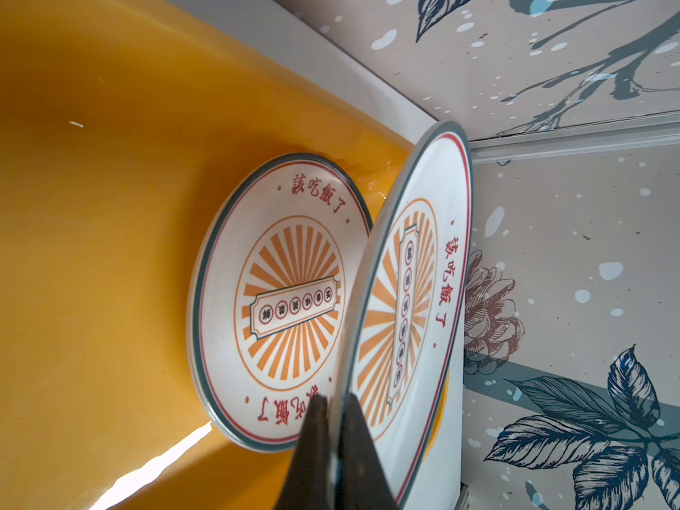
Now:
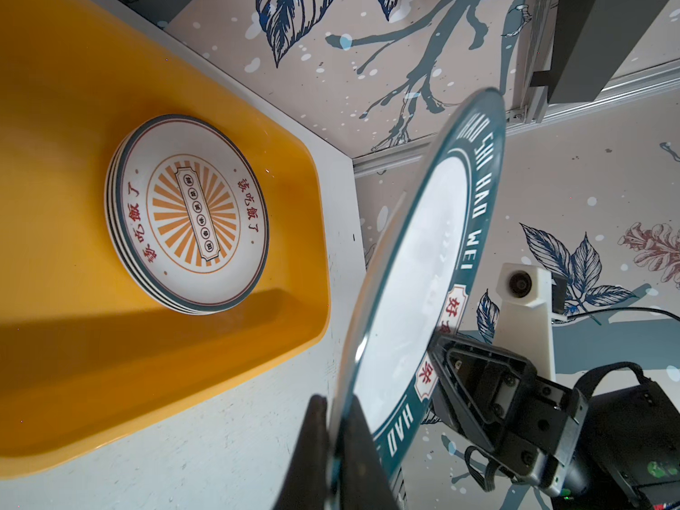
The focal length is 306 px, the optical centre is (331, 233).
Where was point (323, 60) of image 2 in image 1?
[489, 31]
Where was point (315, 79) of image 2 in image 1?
[464, 55]
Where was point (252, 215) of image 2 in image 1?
hidden
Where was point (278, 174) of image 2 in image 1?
hidden
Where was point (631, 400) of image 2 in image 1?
out of view
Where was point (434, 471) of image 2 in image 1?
out of view
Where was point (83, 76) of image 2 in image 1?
[163, 122]
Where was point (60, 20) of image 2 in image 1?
[120, 56]
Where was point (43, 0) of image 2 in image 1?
[80, 27]
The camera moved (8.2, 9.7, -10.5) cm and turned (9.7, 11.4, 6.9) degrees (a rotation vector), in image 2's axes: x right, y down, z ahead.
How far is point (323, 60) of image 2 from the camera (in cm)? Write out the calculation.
Match in image 1: (489, 31)
Lens distortion: small, but non-square pixels can throw off triangulation
Depth ≈ 45.2 cm
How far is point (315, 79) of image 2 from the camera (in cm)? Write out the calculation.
Match in image 1: (464, 55)
Lens distortion: small, but non-square pixels can throw off triangulation
Depth ≈ 49.1 cm
